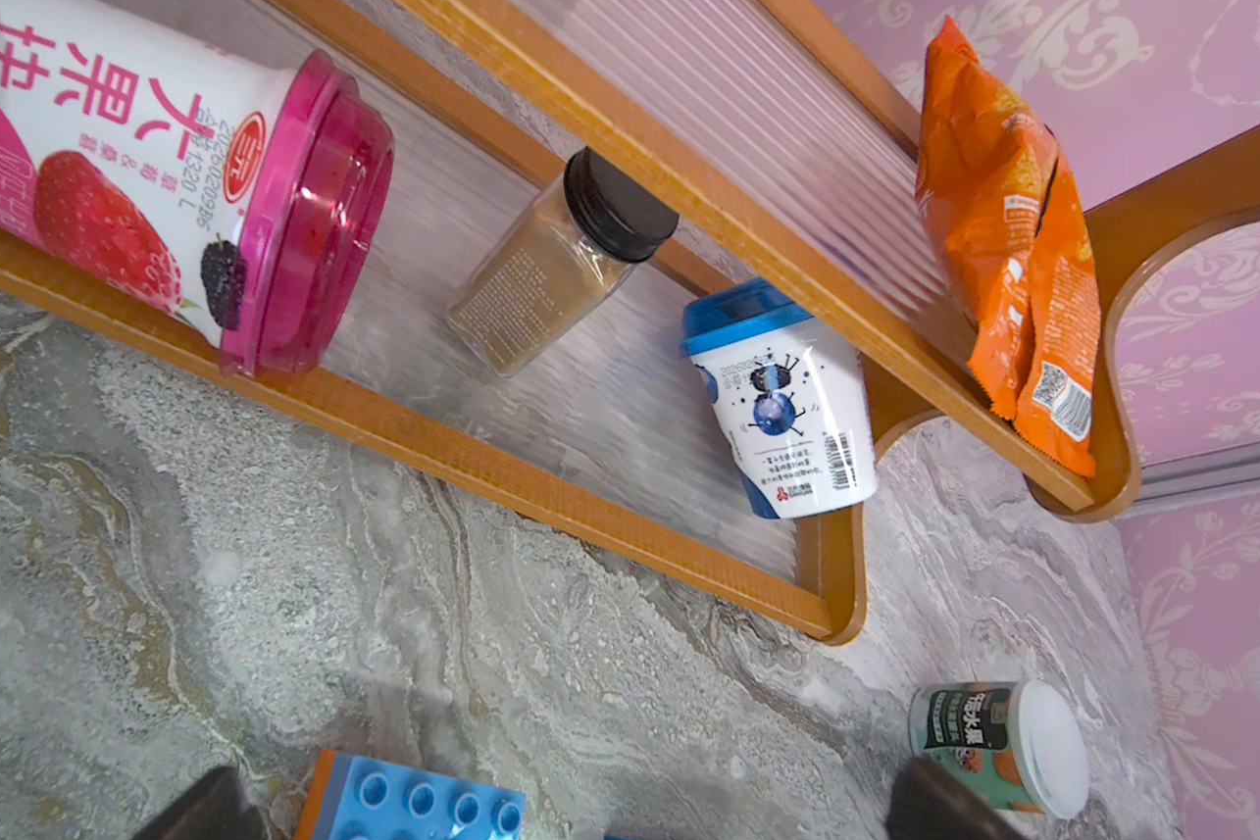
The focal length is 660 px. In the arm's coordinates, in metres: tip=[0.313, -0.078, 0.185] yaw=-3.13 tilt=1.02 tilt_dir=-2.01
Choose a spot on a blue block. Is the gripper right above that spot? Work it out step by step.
Blue block: at (415, 834)
Going straight down, the gripper lands at: (279, 754)
Gap right in the image ≈ 0.035 m
Gap up in the image ≈ -0.021 m
Image right, in the arm's axes = (cos(yaw), sin(yaw)) = (cos(-3.13), sin(-3.13)) = (-1.000, -0.012)
Image up, in the arm's axes = (-sin(yaw), cos(yaw)) = (0.012, -1.000)
Move = gap right × image right + gap up × image up = 0.035 × (-1.000, -0.012) + (-0.021) × (0.012, -1.000) = (-0.035, 0.021) m
Target = tip + move = (0.313, -0.078) + (-0.035, 0.021) = (0.278, -0.057) m
Length of the move = √((-0.035)² + 0.021²) = 0.041 m
Lined up (within 0.02 m)? 0.041 ≥ 0.02, so no
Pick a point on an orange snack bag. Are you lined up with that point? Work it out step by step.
Orange snack bag: at (996, 189)
Going straight down, the gripper lands at: (279, 754)
Gap right in the image ≈ 0.172 m
Gap up in the image ≈ 0.173 m
Image right, in the arm's axes = (cos(yaw), sin(yaw)) = (cos(-3.13), sin(-3.13)) = (-1.000, -0.012)
Image up, in the arm's axes = (-sin(yaw), cos(yaw)) = (0.012, -1.000)
Move = gap right × image right + gap up × image up = 0.172 × (-1.000, -0.012) + 0.173 × (0.012, -1.000) = (-0.170, -0.175) m
Target = tip + move = (0.313, -0.078) + (-0.170, -0.175) = (0.143, -0.253) m
Length of the move = √((-0.170)² + (-0.175)²) = 0.244 m
Lined up (within 0.02 m)? 0.244 ≥ 0.02, so no
